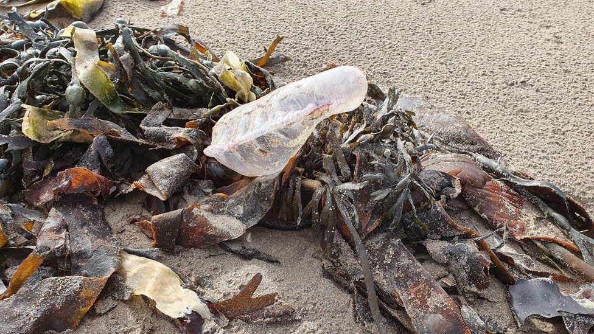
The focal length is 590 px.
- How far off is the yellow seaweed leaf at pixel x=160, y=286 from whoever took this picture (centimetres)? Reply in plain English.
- 46.8 centimeters from the camera.
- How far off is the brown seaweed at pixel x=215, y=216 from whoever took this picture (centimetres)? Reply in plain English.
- The depth is 50.9 centimeters.
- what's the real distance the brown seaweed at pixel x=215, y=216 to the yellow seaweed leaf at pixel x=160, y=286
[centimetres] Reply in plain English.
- ~7.6 centimeters
